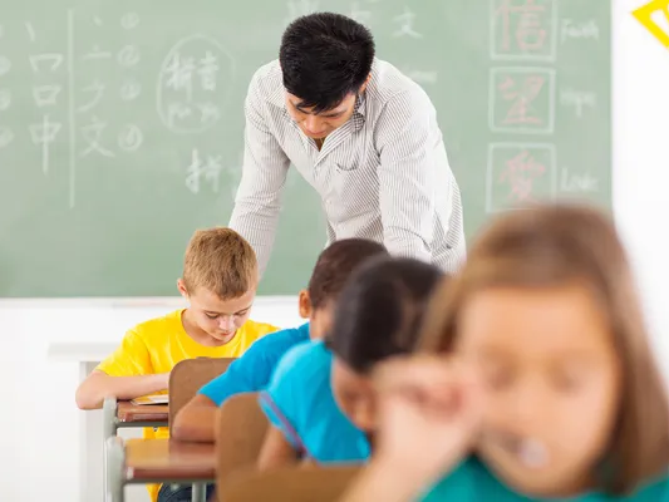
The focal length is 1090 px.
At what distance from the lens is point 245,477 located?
120 cm

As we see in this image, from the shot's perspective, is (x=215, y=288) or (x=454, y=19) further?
(x=454, y=19)

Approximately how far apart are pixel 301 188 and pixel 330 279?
2.31m

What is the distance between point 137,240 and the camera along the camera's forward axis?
4.17 metres

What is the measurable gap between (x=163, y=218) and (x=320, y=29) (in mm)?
1828

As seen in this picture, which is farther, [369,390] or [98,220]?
[98,220]

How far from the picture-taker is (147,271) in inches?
164

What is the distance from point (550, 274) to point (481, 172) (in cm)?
365

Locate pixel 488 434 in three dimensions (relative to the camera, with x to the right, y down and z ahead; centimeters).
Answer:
(12, 14, 82)

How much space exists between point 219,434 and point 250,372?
1.74 ft

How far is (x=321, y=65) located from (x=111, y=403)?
3.65ft

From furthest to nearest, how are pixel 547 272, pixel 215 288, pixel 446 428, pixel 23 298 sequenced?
pixel 23 298, pixel 215 288, pixel 547 272, pixel 446 428

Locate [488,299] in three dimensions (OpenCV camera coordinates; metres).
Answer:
(0.12, 0.04, 0.83)

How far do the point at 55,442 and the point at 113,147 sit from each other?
45.7 inches

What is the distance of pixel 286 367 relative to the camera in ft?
5.54

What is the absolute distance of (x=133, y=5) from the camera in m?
4.15

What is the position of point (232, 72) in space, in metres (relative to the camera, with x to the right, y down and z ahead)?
(-0.40, -0.70, 4.23)

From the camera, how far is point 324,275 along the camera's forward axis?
2.04 meters

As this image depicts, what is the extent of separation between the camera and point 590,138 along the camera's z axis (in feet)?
14.9

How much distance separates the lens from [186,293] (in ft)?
10.5

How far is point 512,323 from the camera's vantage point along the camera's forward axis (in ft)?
2.66

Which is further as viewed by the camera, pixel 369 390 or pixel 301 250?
pixel 301 250

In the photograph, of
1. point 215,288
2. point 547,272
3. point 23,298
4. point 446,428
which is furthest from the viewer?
point 23,298
